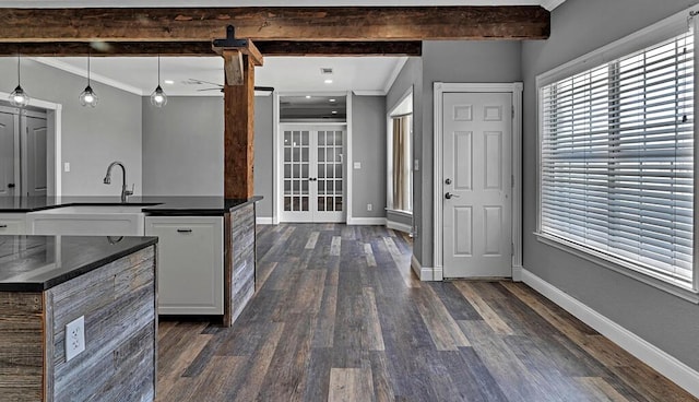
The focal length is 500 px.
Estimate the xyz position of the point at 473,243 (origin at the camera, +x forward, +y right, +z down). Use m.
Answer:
(4.94, 1.22, 0.41)

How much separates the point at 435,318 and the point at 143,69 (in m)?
6.04

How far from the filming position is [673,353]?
2.61 metres

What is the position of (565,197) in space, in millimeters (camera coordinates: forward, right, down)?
(3973, 1706, -30)

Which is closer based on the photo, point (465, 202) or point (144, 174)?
point (465, 202)

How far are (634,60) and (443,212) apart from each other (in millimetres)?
2265

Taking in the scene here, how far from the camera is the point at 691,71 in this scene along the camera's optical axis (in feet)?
8.18

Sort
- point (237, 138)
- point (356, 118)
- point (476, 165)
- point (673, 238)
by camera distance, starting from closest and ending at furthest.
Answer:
point (673, 238)
point (237, 138)
point (476, 165)
point (356, 118)

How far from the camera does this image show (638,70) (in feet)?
9.70

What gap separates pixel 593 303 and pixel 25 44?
5833 millimetres

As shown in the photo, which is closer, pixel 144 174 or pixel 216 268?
pixel 216 268

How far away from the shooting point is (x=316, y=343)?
314 centimetres

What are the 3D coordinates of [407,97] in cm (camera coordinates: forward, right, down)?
(732, 85, -150)

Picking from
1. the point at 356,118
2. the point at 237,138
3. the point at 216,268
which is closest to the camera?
the point at 216,268

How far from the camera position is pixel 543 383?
2.53 m

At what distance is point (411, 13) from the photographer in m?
4.17

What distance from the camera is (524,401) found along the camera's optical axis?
234 cm

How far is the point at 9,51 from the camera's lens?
5148 mm

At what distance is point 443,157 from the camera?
4879 millimetres

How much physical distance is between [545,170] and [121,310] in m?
3.66

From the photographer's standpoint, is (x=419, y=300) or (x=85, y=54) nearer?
(x=419, y=300)

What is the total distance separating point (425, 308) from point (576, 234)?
1.27 meters

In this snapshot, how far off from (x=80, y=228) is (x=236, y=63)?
5.67ft
